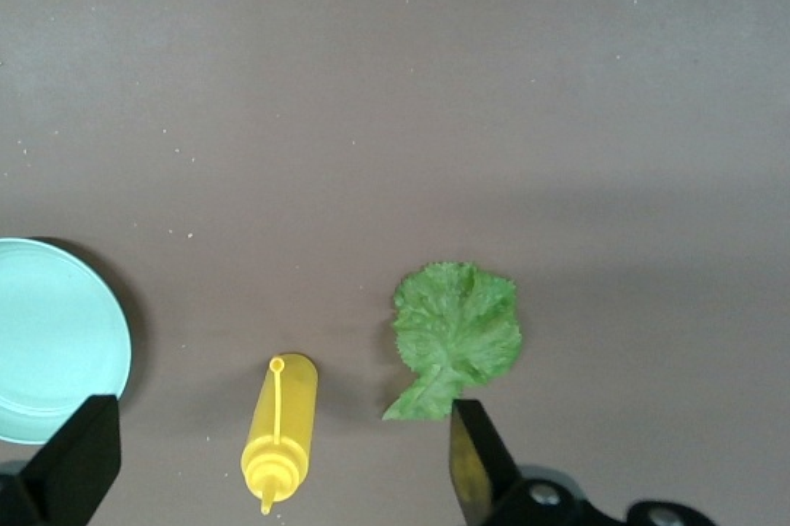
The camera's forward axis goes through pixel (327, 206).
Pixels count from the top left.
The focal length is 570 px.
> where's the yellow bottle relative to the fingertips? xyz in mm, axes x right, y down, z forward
(-24, 110, 219)
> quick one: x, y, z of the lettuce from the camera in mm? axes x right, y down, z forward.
(117, 112, 504)
